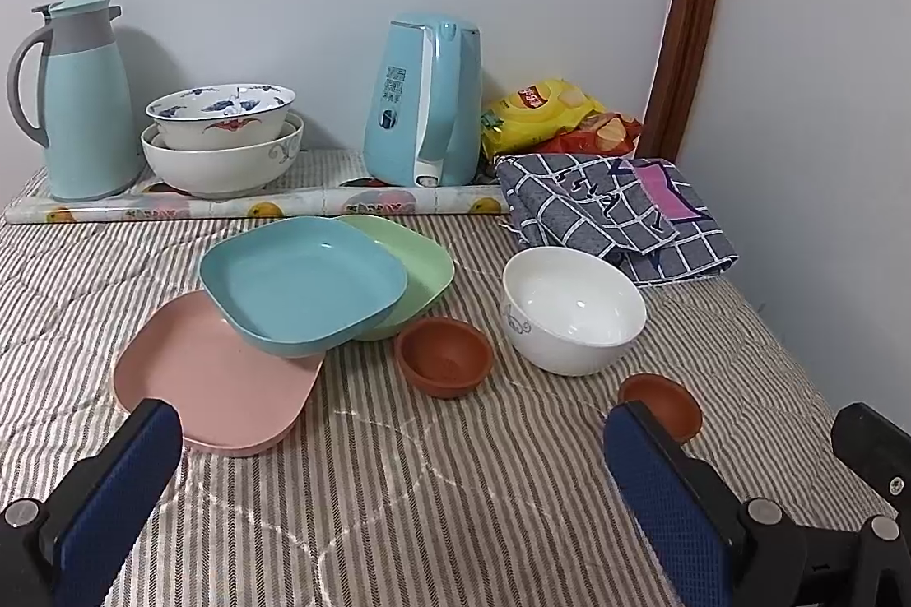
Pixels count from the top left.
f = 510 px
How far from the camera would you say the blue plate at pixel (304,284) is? Approximately 400 millimeters.
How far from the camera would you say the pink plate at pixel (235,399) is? Approximately 333 millimeters.
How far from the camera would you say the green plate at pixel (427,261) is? Approximately 466 millimeters.
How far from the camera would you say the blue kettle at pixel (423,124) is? Approximately 545 millimeters.
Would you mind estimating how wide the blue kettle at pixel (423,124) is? Approximately 128 millimeters.
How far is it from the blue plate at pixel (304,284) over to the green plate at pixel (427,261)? Approximately 123 millimeters.
